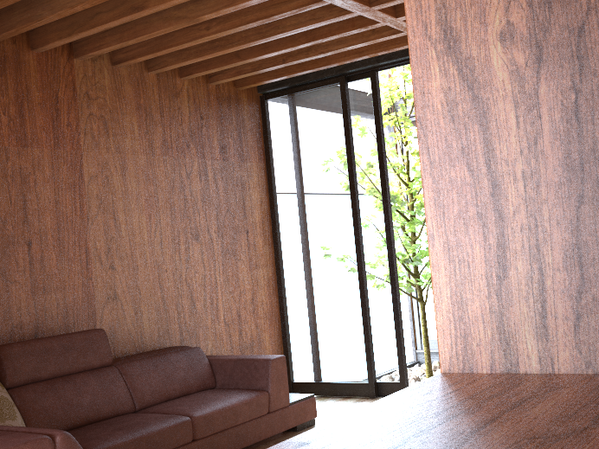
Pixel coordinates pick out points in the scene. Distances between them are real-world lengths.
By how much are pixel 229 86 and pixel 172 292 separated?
160cm

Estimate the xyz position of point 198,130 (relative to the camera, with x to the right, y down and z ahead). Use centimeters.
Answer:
(-68, -64, 528)

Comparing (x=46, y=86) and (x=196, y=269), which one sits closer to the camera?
(x=46, y=86)

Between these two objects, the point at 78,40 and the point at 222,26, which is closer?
the point at 222,26

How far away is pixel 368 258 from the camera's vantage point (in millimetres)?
5391

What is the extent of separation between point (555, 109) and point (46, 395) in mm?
3495

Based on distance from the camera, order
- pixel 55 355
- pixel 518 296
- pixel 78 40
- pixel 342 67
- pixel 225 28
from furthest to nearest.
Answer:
pixel 342 67 → pixel 78 40 → pixel 225 28 → pixel 55 355 → pixel 518 296

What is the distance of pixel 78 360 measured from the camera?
4.03 metres

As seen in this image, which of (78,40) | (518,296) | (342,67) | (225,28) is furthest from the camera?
(342,67)

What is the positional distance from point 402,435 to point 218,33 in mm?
3879

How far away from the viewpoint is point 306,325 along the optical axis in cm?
566

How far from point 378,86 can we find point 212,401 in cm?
246

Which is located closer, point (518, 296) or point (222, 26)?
point (518, 296)

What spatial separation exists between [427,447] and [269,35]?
404cm

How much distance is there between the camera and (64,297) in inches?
169

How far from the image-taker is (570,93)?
735 mm

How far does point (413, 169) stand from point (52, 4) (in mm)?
3301

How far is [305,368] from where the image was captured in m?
5.68

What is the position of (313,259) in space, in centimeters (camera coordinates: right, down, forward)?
(11, 26, 561)

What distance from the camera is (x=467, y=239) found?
80 centimetres

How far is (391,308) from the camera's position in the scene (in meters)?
5.29

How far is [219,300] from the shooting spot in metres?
5.27

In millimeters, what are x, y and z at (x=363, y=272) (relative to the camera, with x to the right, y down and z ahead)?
(445, 332, 5342)
